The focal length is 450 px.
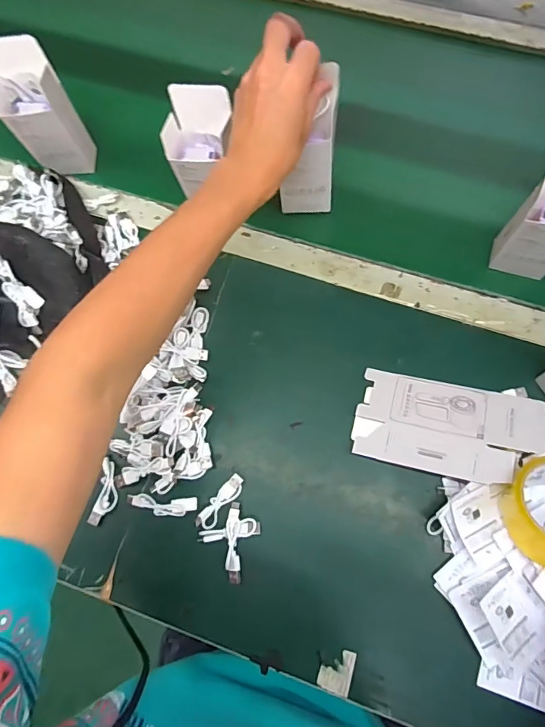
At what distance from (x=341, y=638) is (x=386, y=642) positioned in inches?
1.70

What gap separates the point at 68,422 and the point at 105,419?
1.44 inches

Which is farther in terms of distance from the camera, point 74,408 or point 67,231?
point 67,231

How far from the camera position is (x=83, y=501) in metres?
0.31

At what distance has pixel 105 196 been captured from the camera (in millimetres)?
599

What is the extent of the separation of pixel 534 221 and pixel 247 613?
1.580 ft

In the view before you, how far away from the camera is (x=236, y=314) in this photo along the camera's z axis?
1.763 feet

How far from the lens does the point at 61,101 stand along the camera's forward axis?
1.800 ft

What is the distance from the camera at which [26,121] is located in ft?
1.81

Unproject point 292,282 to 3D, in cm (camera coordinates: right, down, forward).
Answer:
(2.6, -9.6, 54.4)

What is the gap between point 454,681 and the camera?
0.41 m

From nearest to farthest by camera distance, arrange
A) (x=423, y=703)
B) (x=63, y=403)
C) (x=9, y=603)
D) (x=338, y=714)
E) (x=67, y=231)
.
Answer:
(x=9, y=603) → (x=63, y=403) → (x=423, y=703) → (x=338, y=714) → (x=67, y=231)

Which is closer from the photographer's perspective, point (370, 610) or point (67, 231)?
point (370, 610)

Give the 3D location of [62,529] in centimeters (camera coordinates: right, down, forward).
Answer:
(-12.9, 10.3, 28.9)

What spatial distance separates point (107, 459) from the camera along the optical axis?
0.49 metres

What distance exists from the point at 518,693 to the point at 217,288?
1.665ft

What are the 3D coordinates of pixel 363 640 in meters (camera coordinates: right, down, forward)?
(0.088, 0.265, 0.426)

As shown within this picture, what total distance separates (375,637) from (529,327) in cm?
36.7

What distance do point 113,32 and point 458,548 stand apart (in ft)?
2.82

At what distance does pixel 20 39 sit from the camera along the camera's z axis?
1.648ft

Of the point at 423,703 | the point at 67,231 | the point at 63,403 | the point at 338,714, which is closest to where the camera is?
the point at 63,403

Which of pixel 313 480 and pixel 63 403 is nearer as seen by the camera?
pixel 63 403

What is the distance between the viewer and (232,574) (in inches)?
17.55
